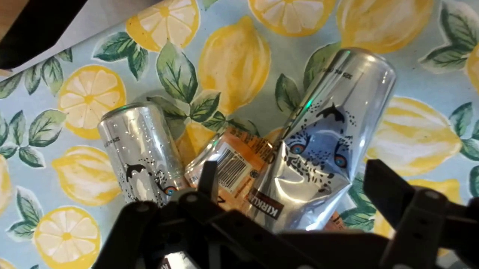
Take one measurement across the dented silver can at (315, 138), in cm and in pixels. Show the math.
Actual size ≈ 5.6 cm
Edges: (286, 123), (358, 162)
Size in pixels = √((358 - 286)² + (162 - 123)²) = 82 px
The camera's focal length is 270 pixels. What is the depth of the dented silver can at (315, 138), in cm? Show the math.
Distance = focal length × actual size / size in pixels = 270 × 5.6 / 82 = 18.4 cm
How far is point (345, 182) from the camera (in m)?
0.185
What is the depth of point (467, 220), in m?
0.110
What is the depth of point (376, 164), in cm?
14.7
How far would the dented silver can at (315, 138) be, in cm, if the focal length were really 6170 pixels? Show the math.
Distance = focal length × actual size / size in pixels = 6170 × 5.6 / 82 = 421.4 cm
